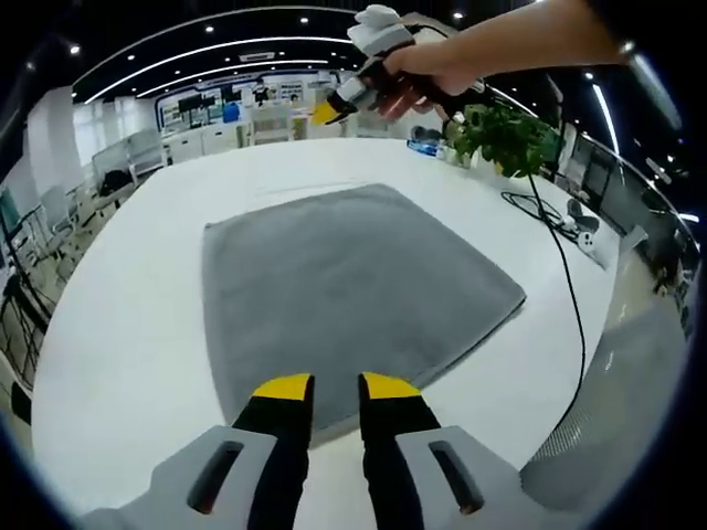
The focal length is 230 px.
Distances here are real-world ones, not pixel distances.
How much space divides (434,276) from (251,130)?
2.734 metres

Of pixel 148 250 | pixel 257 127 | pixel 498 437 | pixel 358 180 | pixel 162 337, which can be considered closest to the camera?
pixel 498 437

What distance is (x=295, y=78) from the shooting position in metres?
4.570

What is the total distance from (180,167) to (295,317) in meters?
0.915

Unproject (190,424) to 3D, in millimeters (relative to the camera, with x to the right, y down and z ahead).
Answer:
(-132, 131, 132)

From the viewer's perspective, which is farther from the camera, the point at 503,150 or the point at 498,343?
the point at 503,150

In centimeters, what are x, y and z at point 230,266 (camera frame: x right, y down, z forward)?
(-15.3, -0.4, 28.3)

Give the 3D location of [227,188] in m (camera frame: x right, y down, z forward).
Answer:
(-0.288, -0.195, 0.489)

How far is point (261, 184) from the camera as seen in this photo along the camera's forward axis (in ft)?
1.647

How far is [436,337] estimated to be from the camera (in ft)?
0.724

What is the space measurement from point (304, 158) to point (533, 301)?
0.714 meters

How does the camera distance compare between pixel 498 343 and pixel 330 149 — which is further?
pixel 330 149

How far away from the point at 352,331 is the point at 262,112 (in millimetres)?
2844

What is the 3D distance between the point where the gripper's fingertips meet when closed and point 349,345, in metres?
0.089

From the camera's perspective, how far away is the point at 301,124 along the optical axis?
2301 mm

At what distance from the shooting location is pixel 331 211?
0.406 meters

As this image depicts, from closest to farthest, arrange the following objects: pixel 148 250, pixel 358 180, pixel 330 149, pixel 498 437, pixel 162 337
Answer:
1. pixel 498 437
2. pixel 162 337
3. pixel 148 250
4. pixel 358 180
5. pixel 330 149

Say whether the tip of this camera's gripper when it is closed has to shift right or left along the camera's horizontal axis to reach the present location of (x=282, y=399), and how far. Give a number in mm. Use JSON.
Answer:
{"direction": "left", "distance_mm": 24}

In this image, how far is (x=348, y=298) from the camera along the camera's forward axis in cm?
25.5

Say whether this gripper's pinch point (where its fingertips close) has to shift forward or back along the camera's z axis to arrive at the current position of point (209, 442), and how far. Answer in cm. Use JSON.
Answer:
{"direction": "back", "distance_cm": 7.7}

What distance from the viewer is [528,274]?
0.307m

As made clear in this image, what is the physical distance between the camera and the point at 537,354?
195 mm

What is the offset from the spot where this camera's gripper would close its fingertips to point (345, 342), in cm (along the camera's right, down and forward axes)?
(0.1, 1.8, 8.9)

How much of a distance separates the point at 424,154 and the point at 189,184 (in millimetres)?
904

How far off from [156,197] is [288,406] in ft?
2.328

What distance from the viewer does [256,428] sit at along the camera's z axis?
0.201ft

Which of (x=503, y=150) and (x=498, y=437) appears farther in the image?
(x=503, y=150)
